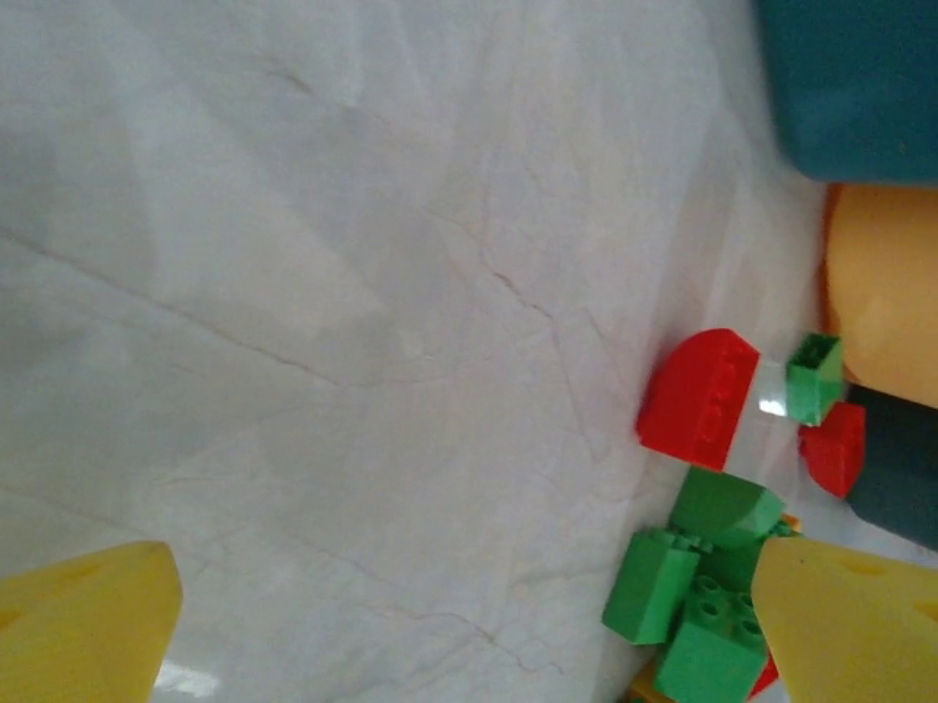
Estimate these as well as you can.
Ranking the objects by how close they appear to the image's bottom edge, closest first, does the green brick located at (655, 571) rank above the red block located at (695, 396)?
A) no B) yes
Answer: B
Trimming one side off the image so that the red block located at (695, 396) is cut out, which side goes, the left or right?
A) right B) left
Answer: A
